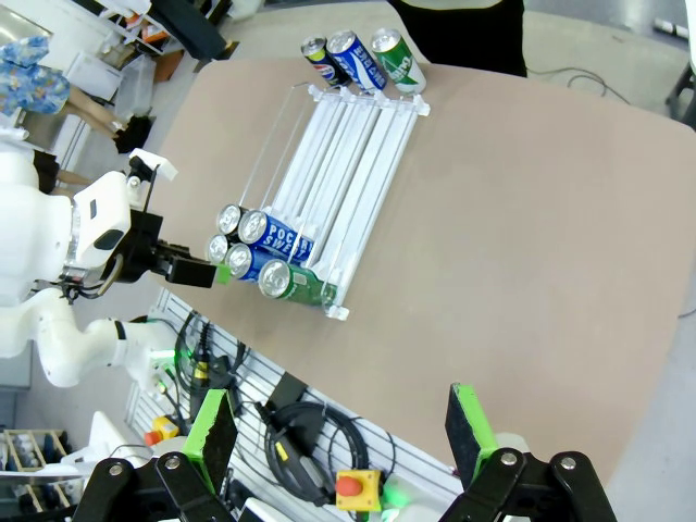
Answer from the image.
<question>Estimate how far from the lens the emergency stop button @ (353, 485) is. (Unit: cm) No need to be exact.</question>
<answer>63 cm</answer>
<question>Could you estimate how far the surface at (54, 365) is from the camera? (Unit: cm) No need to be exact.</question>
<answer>66 cm</answer>
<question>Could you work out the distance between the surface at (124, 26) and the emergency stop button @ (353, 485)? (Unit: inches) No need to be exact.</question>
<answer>150 in</answer>
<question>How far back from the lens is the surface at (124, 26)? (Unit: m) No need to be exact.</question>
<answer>2.62 m</answer>
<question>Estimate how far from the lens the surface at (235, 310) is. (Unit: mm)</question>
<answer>731 mm</answer>
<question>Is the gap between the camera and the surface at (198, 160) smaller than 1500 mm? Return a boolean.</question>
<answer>True</answer>
